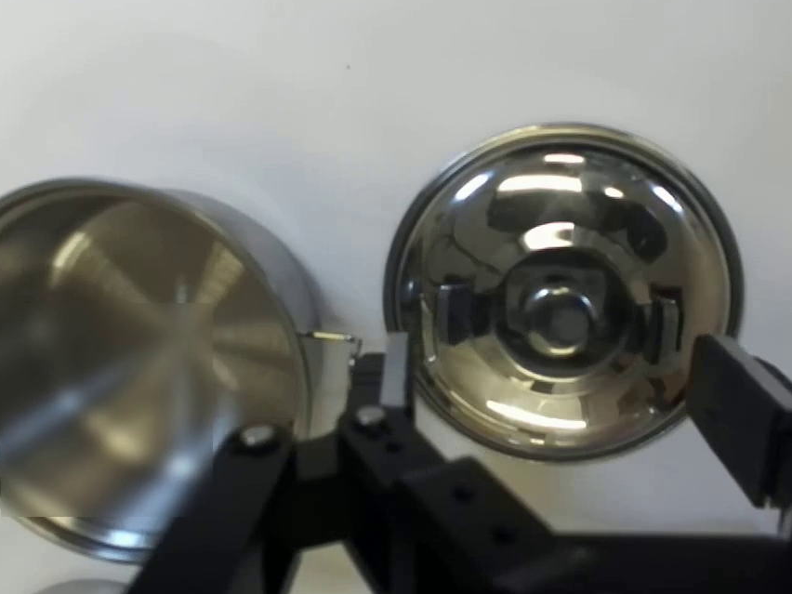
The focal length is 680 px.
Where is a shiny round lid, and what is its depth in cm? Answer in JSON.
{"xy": [563, 275], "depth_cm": 18.1}
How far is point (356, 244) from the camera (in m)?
0.195
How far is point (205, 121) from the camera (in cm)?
19.2
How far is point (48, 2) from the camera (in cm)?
19.0
